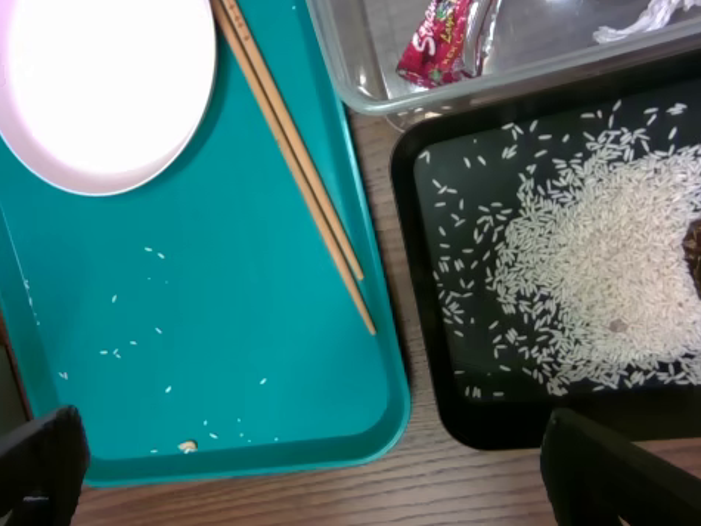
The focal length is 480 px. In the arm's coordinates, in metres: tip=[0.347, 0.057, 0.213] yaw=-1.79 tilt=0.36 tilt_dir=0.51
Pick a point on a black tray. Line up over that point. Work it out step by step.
Black tray: pixel (425, 290)
Spot straight below the gripper: (396, 259)
Error right in the image ≈ 0.019 m
Error up in the image ≈ -0.018 m
Image right, in the arm's axes = (cos(yaw), sin(yaw)) = (cos(-1.79), sin(-1.79)) = (-0.217, -0.976)
Image up, in the arm's axes = (-sin(yaw), cos(yaw)) = (0.976, -0.217)
Move = error right * image right + error up * image up = 0.019 * (-0.217, -0.976) + (-0.018) * (0.976, -0.217) = (-0.022, -0.015) m
Goal = tip + move = (0.347, 0.057) + (-0.022, -0.015) = (0.325, 0.042) m
Length of the move = sqrt((-0.022)^2 + (-0.015)^2) = 0.027 m
Lined up to begin with (within 0.02 m)? 0.027 >= 0.02, so no
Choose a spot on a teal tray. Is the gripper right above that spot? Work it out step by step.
Teal tray: pixel (226, 334)
Spot straight below the gripper: (396, 259)
Error right in the image ≈ -0.117 m
Error up in the image ≈ -0.060 m
Image right, in the arm's axes = (cos(yaw), sin(yaw)) = (cos(-1.79), sin(-1.79)) = (-0.217, -0.976)
Image up, in the arm's axes = (-sin(yaw), cos(yaw)) = (0.976, -0.217)
Move = error right * image right + error up * image up = -0.117 * (-0.217, -0.976) + (-0.060) * (0.976, -0.217) = (-0.033, 0.127) m
Goal = tip + move = (0.347, 0.057) + (-0.033, 0.127) = (0.314, 0.184) m
Length of the move = sqrt((-0.033)^2 + 0.127^2) = 0.131 m
Lined up (within 0.02 m)? 0.131 >= 0.02, so no
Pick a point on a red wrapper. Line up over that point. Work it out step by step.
Red wrapper: pixel (443, 37)
Spot straight below the gripper: (396, 259)
Error right in the image ≈ 0.023 m
Error up in the image ≈ 0.127 m
Image right, in the arm's axes = (cos(yaw), sin(yaw)) = (cos(-1.79), sin(-1.79)) = (-0.217, -0.976)
Image up, in the arm's axes = (-sin(yaw), cos(yaw)) = (0.976, -0.217)
Move = error right * image right + error up * image up = 0.023 * (-0.217, -0.976) + 0.127 * (0.976, -0.217) = (0.119, -0.050) m
Goal = tip + move = (0.347, 0.057) + (0.119, -0.050) = (0.466, 0.007) m
Length of the move = sqrt(0.119^2 + (-0.050)^2) = 0.129 m
Lined up to begin with (within 0.02 m)? 0.129 >= 0.02, so no
